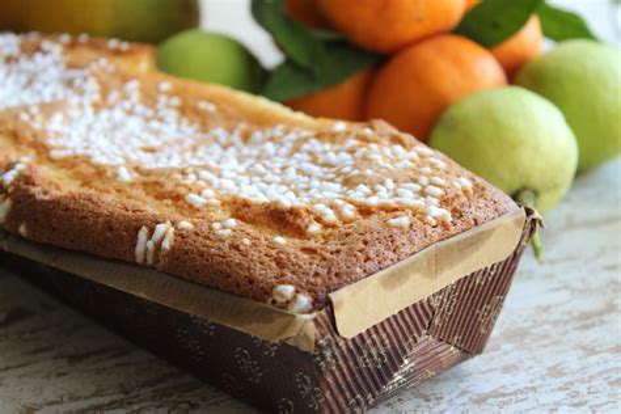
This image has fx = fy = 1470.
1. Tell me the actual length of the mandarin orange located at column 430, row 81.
about 0.056 meters
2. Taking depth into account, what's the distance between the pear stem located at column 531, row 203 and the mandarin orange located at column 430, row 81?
about 0.067 meters
